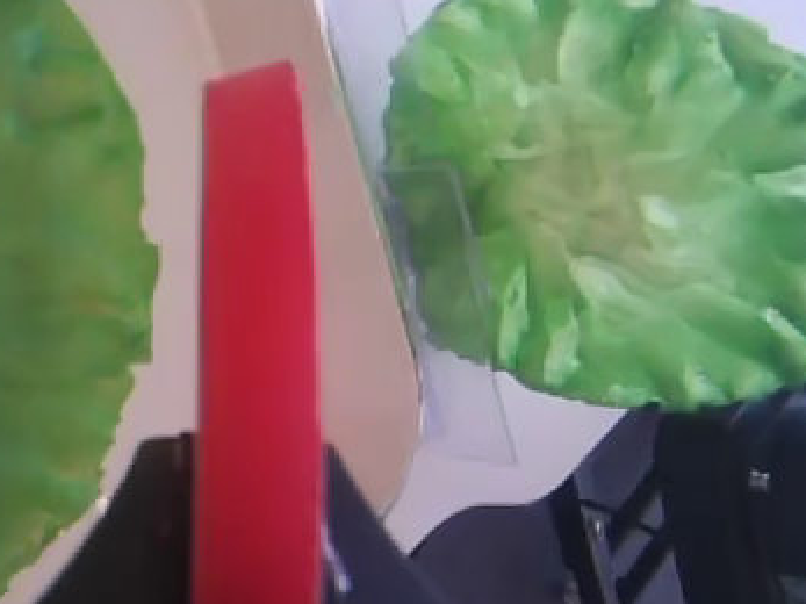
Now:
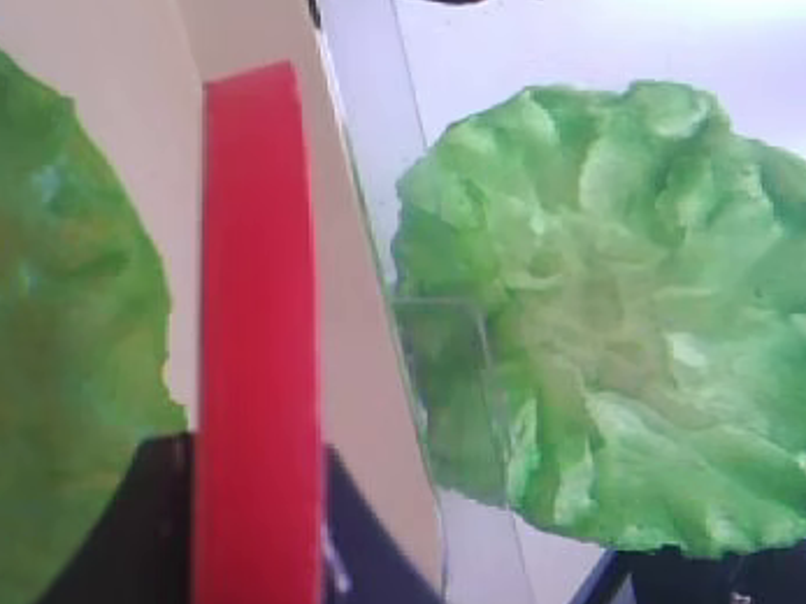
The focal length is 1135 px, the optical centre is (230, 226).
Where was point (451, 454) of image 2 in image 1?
[441, 316]
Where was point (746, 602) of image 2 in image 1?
[764, 479]
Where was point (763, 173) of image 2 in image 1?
[722, 39]
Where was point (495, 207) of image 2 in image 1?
[482, 82]
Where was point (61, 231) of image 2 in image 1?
[41, 86]
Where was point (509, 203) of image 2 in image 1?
[494, 77]
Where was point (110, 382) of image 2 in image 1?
[89, 220]
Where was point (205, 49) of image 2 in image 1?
out of view
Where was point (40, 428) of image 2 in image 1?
[25, 256]
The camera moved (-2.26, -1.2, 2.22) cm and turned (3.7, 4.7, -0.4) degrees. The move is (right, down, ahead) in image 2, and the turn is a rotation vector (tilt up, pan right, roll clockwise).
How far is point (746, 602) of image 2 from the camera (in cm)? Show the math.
In image 1: (764, 479)
Lens distortion: small
Corrected for the turn = (764, 479) rotated by (-3.7, -4.7, 0.4) degrees = (660, 550)
Shift in x = 660 − 746 = -86 px
Pixels from centre = 660 − 230 = 430 px
Depth = (focal length × move right − pixels from centre × move ahead) ÷ shift = (1135 × (-2.26) − 430 × 2.22) ÷ (-86) = (-2565.1 − 954.6) ÷ (-86) = -3519.7 ÷ (-86) = 40.9 cm
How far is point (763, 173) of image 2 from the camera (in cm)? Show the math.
In image 1: (722, 39)
Lens distortion: small
Corrected for the turn = (722, 39) rotated by (-3.7, -4.7, 0.4) degrees = (612, 121)
Shift in x = 612 − 763 = -151 px
Pixels from centre = 612 − 230 = 382 px
Depth = (focal length × move right − pixels from centre × move ahead) ÷ shift = (1135 × (-2.26) − 382 × 2.22) ÷ (-151) = (-2565.1 − 848.04) ÷ (-151) = -3413.14 ÷ (-151) = 22.6 cm
